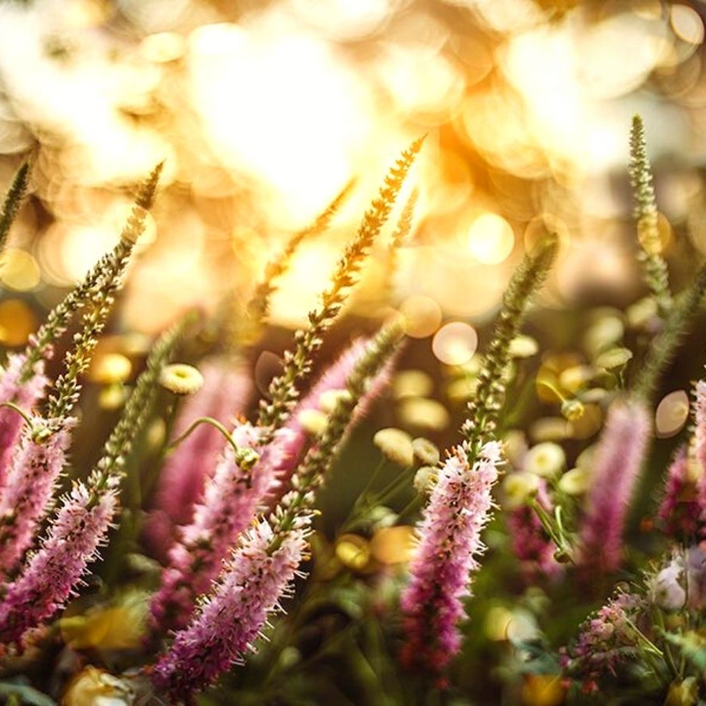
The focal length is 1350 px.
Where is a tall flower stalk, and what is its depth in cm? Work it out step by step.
Position in the image: (263, 436)
Opposite edges: (158, 631), (422, 138)
Span in the image = sqrt((422 - 158)^2 + (631 - 138)^2) = 559 px
Physical span: about 14.5 cm
Depth = focal length * physical span / span in the image = 1350 * 14.5 / 559 = 35.0 cm
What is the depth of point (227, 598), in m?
0.328
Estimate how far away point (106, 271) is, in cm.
31.6
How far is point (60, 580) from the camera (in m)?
0.334
